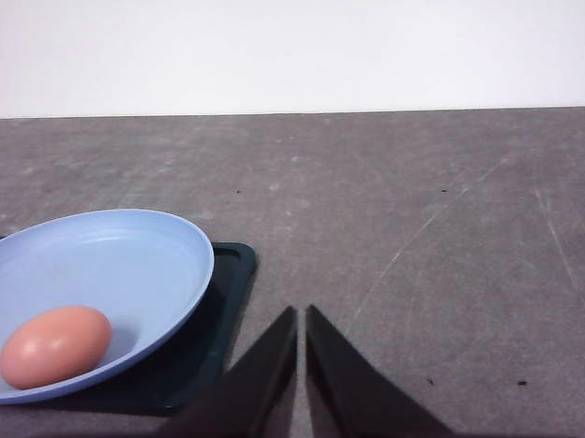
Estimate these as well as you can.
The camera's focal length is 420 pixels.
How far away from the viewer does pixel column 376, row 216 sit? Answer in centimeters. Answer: The depth of pixel column 376, row 216 is 41.6 cm.
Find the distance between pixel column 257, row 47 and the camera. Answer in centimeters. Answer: The depth of pixel column 257, row 47 is 66.0 cm.
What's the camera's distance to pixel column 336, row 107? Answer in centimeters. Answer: Pixel column 336, row 107 lies at roughly 69.8 cm from the camera.
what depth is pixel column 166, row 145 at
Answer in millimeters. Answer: Seen from the camera, pixel column 166, row 145 lies at a depth of 608 mm.
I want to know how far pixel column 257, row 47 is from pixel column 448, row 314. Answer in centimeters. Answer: Going straight from pixel column 257, row 47 to pixel column 448, row 314 covers 52.0 cm.
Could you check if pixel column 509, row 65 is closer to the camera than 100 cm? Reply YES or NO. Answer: YES
